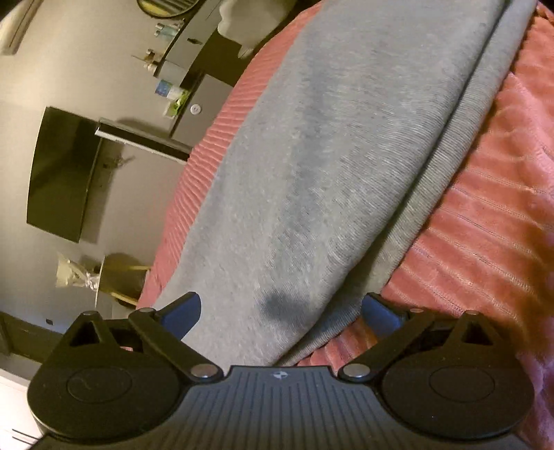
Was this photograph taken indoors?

Yes, the photograph was taken indoors.

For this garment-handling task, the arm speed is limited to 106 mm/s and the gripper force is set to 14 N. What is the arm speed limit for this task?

The arm speed limit is 106 mm/s.

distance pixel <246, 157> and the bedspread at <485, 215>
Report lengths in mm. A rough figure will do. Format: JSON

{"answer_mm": 234}

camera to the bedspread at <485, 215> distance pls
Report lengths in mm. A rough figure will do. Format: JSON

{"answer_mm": 93}

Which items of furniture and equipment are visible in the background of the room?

Dark screen, chair and desk

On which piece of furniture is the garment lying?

Bed

